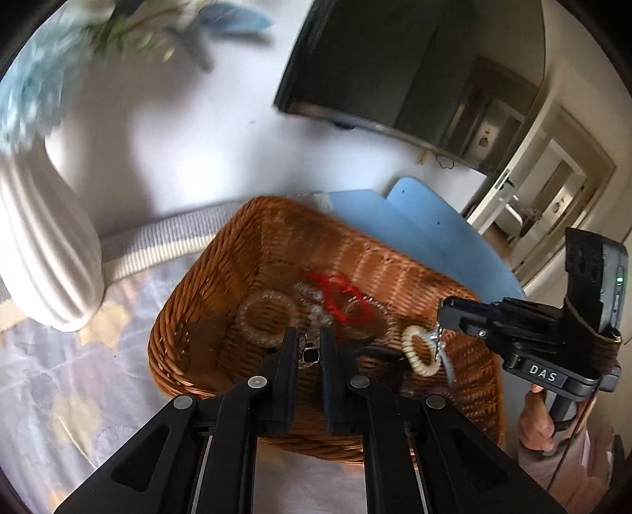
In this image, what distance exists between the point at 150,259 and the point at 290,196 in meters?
0.206

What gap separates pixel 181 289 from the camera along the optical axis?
5.17 inches

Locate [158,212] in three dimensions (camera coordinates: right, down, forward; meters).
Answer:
(-0.171, -0.065, 0.230)

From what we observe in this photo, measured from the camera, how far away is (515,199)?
334.3cm

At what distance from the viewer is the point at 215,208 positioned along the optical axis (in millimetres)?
261

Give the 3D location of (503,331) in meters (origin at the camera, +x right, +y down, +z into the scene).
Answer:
(0.148, 0.047, 0.140)

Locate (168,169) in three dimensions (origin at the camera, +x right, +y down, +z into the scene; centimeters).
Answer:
(-14.4, -10.2, 20.1)

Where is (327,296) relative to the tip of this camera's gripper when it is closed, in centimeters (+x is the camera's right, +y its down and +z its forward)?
(1.6, -1.1, 9.0)

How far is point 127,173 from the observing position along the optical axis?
0.561ft

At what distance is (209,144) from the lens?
21.2 centimetres

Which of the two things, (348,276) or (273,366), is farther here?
(348,276)

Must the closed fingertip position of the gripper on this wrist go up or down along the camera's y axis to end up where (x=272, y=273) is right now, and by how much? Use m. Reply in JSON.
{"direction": "up", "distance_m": 0.031}

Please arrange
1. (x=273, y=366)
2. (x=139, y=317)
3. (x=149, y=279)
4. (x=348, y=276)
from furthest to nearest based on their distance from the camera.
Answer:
(x=348, y=276) → (x=149, y=279) → (x=139, y=317) → (x=273, y=366)

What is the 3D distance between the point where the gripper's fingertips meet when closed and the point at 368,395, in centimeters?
6.5

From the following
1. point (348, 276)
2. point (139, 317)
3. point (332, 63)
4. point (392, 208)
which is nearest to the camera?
point (332, 63)

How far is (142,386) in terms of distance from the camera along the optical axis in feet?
0.441

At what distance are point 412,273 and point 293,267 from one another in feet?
0.408

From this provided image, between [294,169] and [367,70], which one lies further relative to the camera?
[294,169]

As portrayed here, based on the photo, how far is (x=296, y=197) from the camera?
32.7 centimetres

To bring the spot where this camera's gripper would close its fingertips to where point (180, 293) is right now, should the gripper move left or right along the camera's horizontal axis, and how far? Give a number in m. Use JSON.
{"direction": "left", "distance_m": 0.077}

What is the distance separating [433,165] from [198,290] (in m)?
0.674

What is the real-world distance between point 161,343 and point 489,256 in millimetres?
473

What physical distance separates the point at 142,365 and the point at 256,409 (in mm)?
139

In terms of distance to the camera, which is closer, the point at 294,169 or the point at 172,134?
the point at 172,134

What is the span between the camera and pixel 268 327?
7.46 inches

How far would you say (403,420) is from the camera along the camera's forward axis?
61 mm

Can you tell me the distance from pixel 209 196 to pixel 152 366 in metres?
0.218
